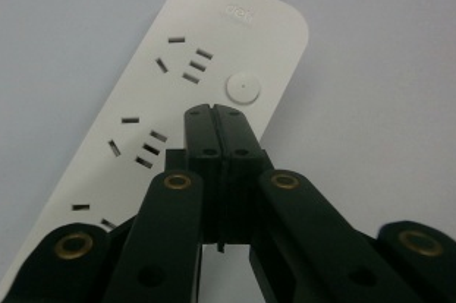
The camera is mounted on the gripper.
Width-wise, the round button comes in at 1.5 centimeters.
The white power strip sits 14.3 centimeters from the camera.
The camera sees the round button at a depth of 13.8 centimeters.
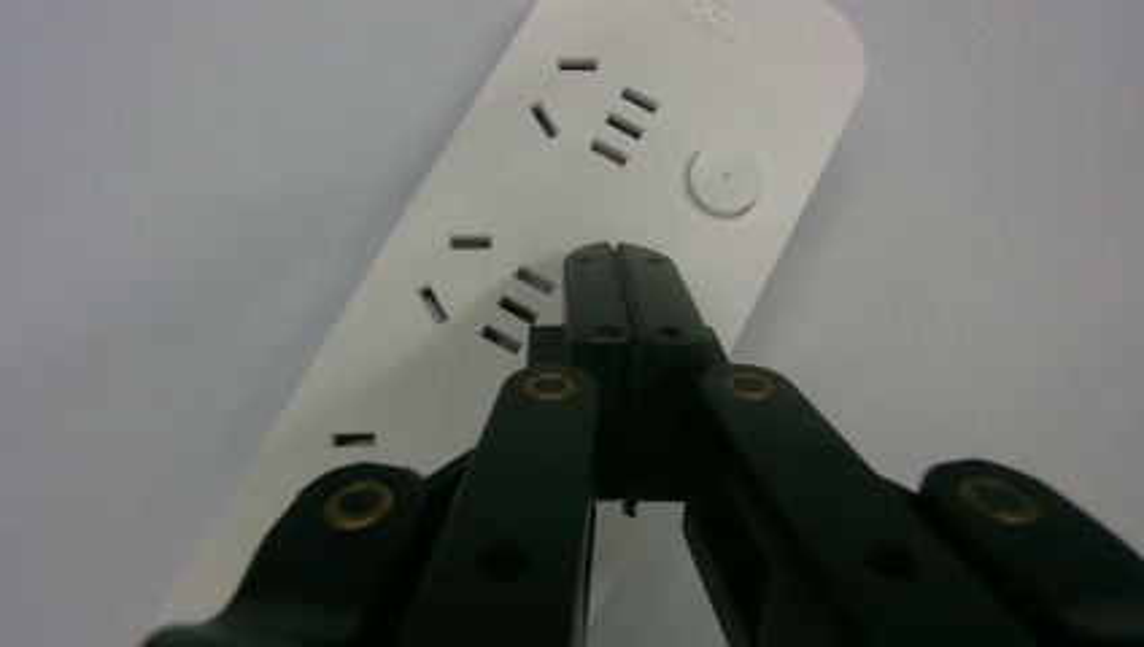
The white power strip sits 11.7 centimeters from the camera.
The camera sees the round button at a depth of 11.5 centimeters.
